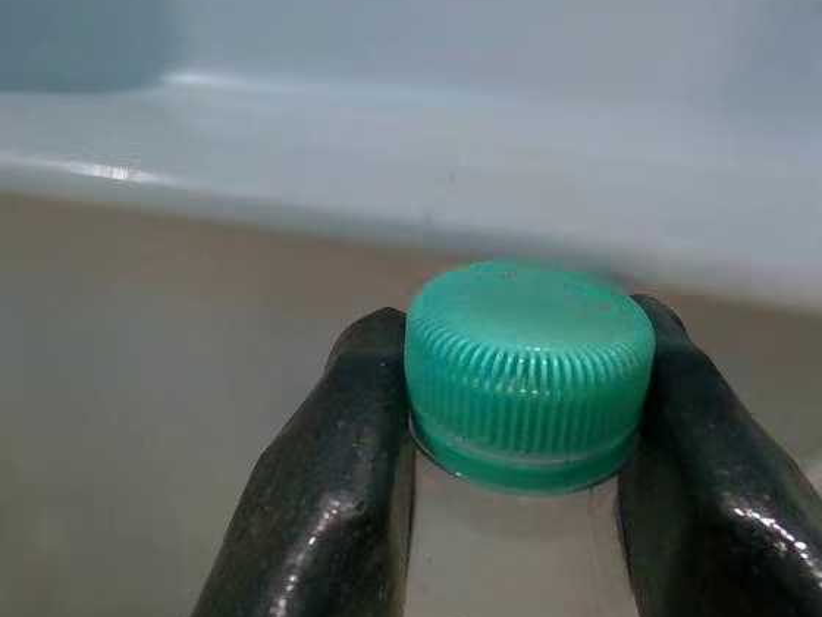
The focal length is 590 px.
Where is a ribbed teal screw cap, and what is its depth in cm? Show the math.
Position in the image: (530, 357)
Opposite edges: (405, 359), (643, 396)
Size in pixels = sqrt((643 - 405)^2 + (396 - 359)^2) = 241 px
Physical size ≈ 2.8 cm
Depth = focal length * physical size / size in pixels = 590 * 2.8 / 241 = 6.9 cm
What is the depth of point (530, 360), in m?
0.07
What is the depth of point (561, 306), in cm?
7.6
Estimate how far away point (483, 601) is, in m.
0.09
